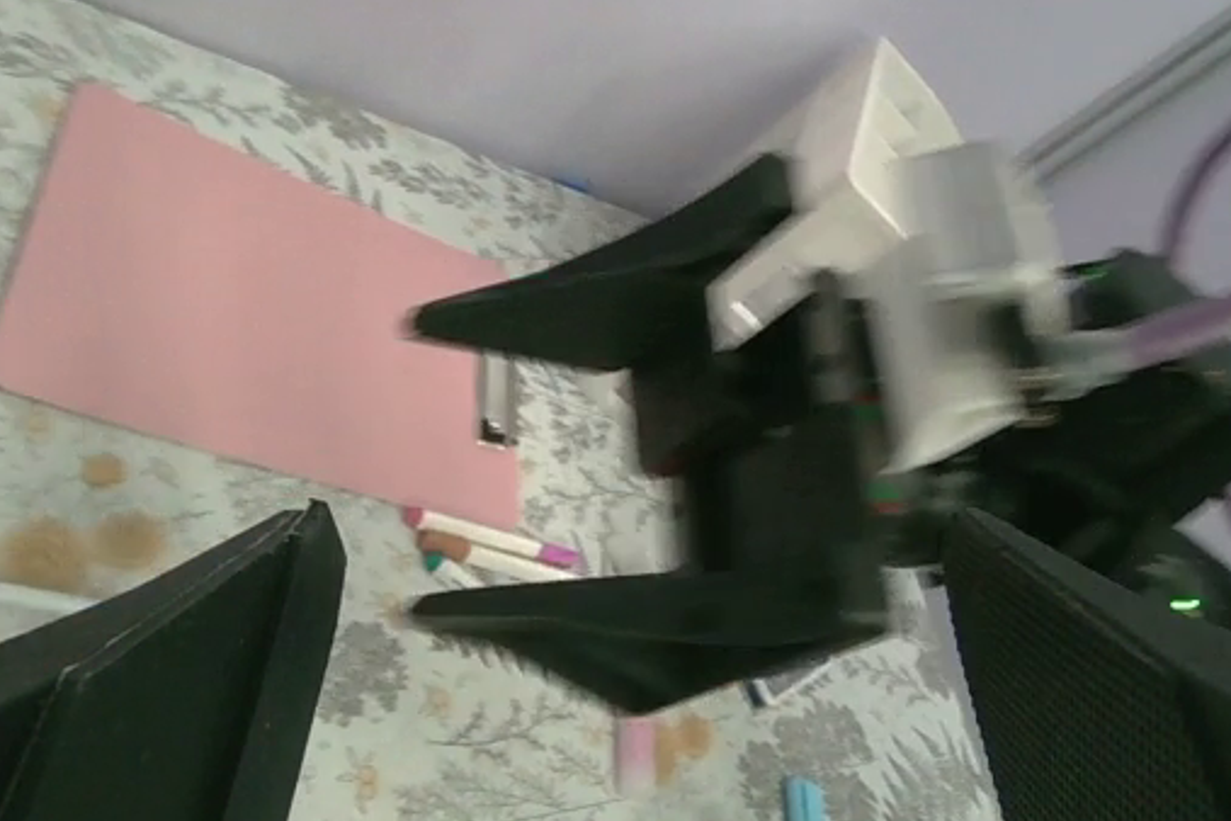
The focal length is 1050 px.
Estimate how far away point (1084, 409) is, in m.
0.294
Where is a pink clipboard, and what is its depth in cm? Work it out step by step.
Location: (212, 292)
Edges: (28, 230), (475, 379)
Size in pixels = sqrt((475 - 28)^2 + (379 - 230)^2) = 471 px
Actual size ≈ 27.4 cm
Depth = focal length * actual size / size in pixels = 1050 * 27.4 / 471 = 61.1 cm
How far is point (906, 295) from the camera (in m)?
0.263
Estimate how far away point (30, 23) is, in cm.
60.8
